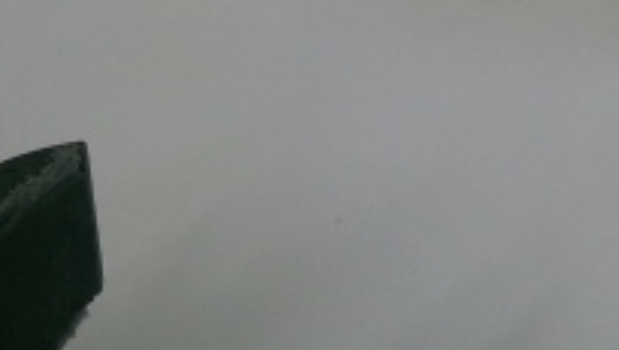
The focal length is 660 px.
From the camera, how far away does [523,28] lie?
0.270 meters

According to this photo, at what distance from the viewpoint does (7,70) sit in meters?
0.251

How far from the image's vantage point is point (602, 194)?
215 mm

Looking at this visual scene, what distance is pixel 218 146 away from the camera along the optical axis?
0.747 ft

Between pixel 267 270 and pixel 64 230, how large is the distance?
0.395 feet

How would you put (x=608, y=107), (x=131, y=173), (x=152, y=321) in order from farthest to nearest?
(x=608, y=107) > (x=131, y=173) > (x=152, y=321)

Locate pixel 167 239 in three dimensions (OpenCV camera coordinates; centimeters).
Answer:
(-4.2, 1.9, 20.4)

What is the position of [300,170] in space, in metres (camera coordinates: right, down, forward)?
(-0.003, -0.002, 0.221)

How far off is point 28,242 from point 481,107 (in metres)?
0.195

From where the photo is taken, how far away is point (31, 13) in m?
0.273

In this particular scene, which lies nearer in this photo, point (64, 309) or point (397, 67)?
point (64, 309)

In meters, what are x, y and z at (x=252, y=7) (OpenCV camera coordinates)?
(-0.024, -0.071, 0.277)

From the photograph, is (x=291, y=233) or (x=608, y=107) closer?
(x=291, y=233)

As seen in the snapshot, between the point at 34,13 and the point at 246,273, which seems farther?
the point at 34,13

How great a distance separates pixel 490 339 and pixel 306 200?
0.070m

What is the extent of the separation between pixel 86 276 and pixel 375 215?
135 millimetres

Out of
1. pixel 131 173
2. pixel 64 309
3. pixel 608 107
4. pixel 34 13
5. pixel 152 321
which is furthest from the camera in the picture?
pixel 34 13

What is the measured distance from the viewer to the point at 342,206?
212 millimetres

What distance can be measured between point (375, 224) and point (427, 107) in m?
0.057

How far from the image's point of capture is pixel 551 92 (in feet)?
0.805

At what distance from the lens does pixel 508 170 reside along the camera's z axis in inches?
8.69

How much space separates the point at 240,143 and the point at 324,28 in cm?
7.1

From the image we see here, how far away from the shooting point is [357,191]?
0.215 m
